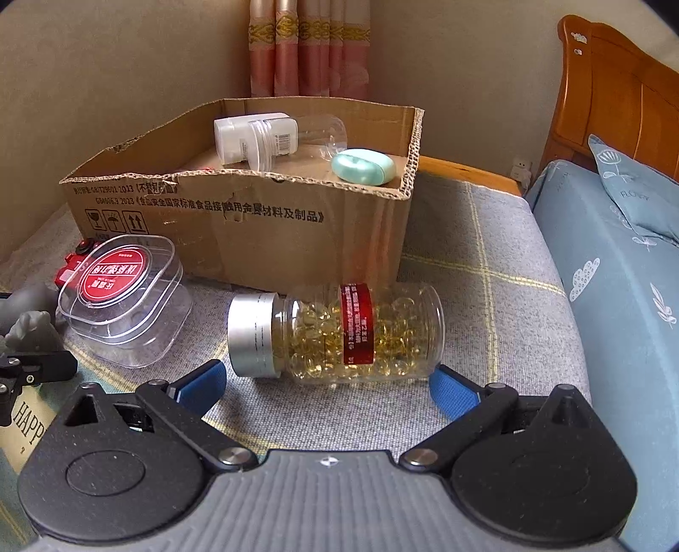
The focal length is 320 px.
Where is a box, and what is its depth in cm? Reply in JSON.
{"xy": [279, 232], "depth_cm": 15.1}
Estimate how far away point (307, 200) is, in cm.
13.6
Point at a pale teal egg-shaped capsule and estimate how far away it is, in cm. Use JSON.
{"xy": [368, 167], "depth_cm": 25.2}
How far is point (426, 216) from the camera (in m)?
0.265
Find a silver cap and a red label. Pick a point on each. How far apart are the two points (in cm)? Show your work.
Silver cap: pixel (248, 325), depth ≈ 11.7 cm
Red label: pixel (357, 305), depth ≈ 12.3 cm
Gap across the image ≈ 4.2 cm
Depth gap = 12.3 − 11.7 = 0.6 cm
Straight-line distance = √(gap across the image² + depth gap²) = √(4.2² + 0.6²) = 4.2 cm
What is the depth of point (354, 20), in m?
0.673
